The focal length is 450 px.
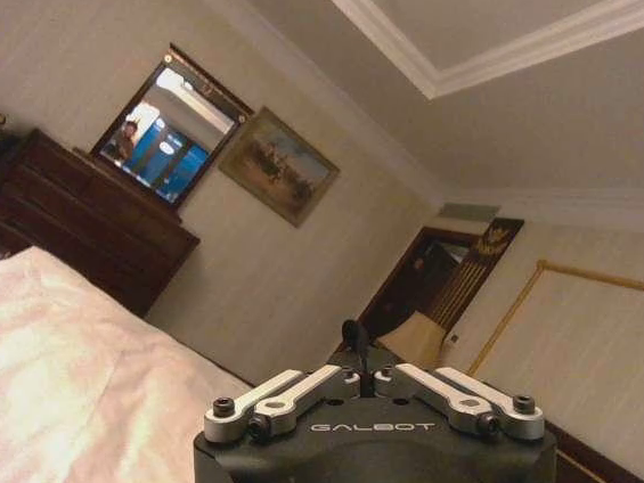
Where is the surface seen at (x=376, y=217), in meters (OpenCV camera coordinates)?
(0.473, -0.207, 3.874)

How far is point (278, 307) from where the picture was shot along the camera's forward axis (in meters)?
3.70

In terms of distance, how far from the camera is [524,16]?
78.16 inches

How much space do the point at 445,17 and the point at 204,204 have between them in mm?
2071

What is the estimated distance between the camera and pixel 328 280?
380.8 cm

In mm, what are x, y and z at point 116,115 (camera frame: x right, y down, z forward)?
(-1413, -867, 3163)

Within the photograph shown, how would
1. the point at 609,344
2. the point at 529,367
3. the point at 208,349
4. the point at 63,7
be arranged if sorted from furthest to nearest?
1. the point at 208,349
2. the point at 63,7
3. the point at 529,367
4. the point at 609,344

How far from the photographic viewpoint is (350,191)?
3.77 metres

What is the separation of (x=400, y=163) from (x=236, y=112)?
56.17 inches

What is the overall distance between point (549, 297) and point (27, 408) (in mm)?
2385

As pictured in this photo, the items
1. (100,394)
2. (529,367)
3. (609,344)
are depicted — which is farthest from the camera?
(529,367)

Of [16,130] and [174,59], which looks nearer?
[16,130]

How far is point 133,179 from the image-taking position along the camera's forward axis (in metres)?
3.22

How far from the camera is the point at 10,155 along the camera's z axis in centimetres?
274.6

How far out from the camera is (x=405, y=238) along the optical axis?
13.061 feet

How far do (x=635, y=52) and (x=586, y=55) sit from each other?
18.6 cm

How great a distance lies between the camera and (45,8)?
2974mm

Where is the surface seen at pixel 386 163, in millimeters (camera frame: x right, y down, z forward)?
(555, -660, 3839)

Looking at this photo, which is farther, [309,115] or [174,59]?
[309,115]

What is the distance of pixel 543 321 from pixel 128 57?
3125 mm

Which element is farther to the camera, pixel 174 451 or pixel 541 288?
pixel 541 288

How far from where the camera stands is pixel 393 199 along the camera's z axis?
390.4cm

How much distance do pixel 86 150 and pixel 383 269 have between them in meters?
2.46
